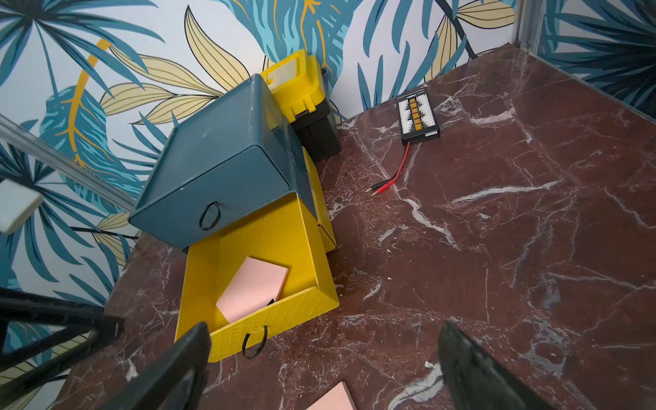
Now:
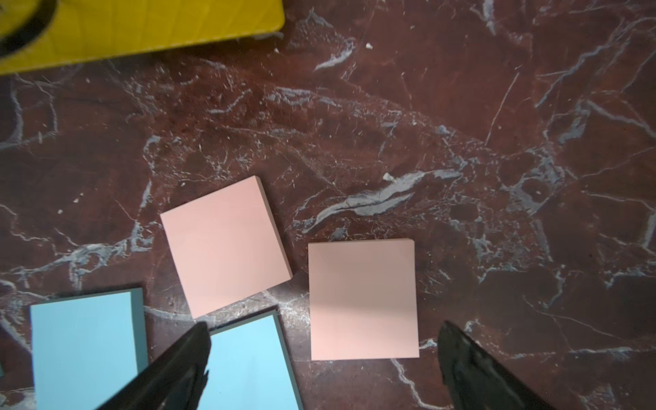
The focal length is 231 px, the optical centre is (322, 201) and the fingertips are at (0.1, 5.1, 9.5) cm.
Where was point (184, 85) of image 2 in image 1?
[297, 327]
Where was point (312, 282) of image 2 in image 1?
out of view
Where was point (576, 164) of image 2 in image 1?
[571, 322]
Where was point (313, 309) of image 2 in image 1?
out of view
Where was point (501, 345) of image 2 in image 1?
out of view
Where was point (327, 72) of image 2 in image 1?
[370, 300]
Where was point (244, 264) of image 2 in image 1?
out of view
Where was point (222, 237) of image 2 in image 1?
out of view
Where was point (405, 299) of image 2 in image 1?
out of view
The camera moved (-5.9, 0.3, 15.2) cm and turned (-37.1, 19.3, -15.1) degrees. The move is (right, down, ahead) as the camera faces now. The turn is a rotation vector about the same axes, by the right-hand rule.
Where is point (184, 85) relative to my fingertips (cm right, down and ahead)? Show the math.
In image 1: (297, 327)
Lens distortion: small, but non-square pixels can throw off triangulation
Estimated depth ≈ 19.0 cm
Right of the camera ≈ -11.3 cm
Down from the camera ≈ -9.0 cm
From the fingertips = (right, down, depth) - fingertips = (-11.3, -9.0, 19.0) - (0.1, 5.1, 9.5) = (-11.4, -14.1, 9.5) cm
Would closing now pinch that exact spot? no
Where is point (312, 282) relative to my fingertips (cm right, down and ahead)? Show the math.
In image 1: out of view, so can't triangulate
Estimated depth ≈ 16.9 cm
Right of the camera ≈ -0.7 cm
Down from the camera ≈ 5.5 cm
From the fingertips = (right, down, depth) - fingertips = (-0.7, 5.5, 16.9) - (0.1, 5.1, 9.5) = (-0.8, 0.4, 7.4) cm
Would closing now pinch that exact spot? no
